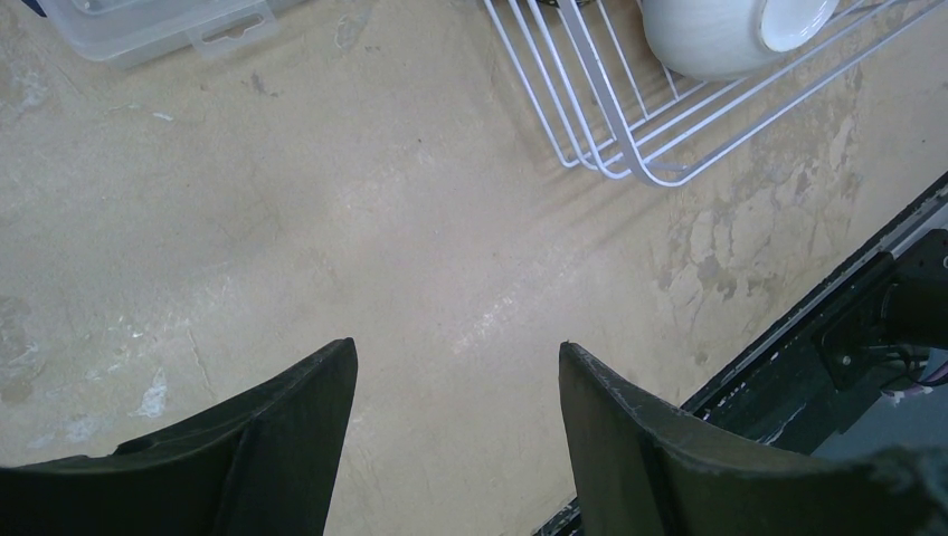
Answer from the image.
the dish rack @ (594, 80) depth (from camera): 0.24 meters
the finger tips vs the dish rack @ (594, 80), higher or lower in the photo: lower
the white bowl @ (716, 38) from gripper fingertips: 0.25 meters
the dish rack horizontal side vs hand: right
